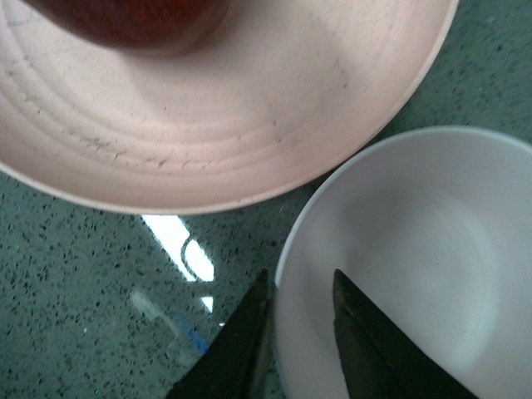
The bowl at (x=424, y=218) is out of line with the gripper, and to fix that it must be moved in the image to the left.
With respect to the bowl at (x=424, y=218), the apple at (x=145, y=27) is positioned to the left in the frame.
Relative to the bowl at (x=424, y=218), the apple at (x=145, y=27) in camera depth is closer.
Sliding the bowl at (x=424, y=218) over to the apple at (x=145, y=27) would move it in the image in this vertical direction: up.
